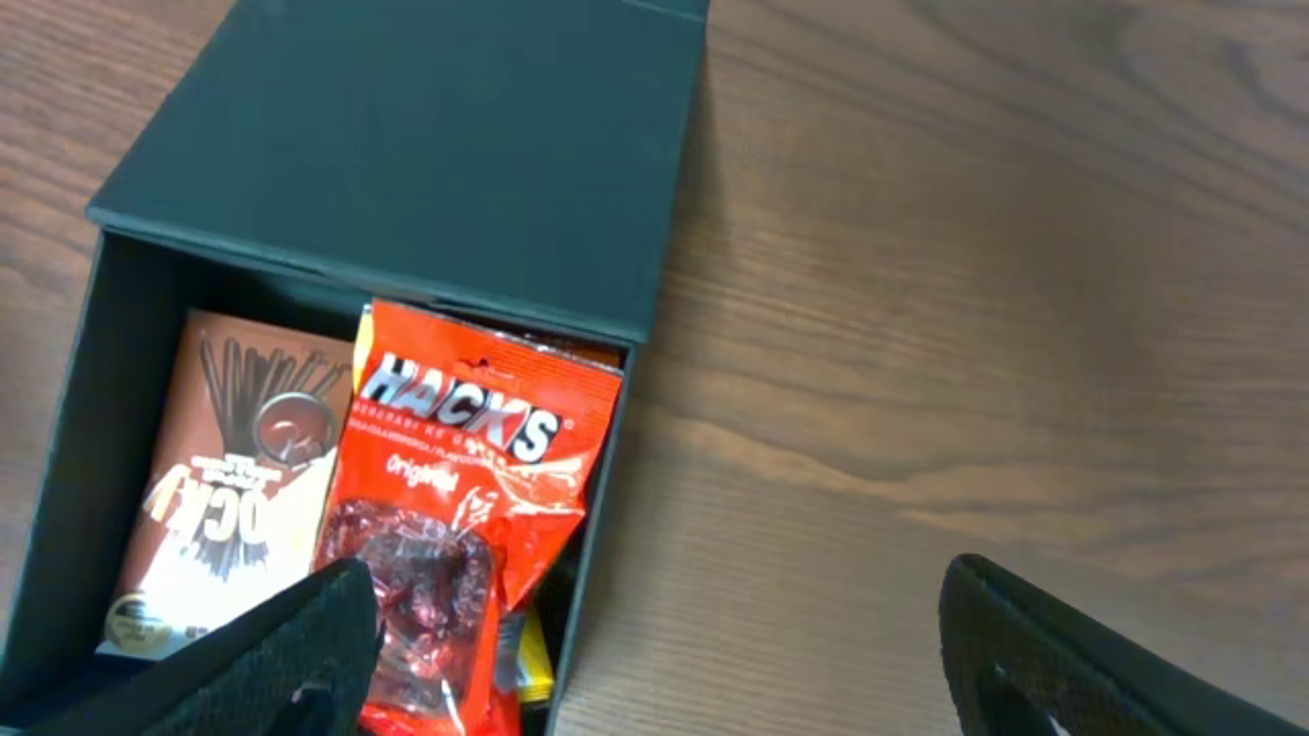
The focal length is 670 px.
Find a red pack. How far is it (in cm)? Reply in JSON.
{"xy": [479, 409], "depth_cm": 24.9}
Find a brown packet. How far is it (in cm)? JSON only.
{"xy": [219, 550], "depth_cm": 27.7}
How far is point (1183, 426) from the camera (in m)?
0.345
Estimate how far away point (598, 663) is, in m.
0.321
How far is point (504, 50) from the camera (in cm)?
29.2
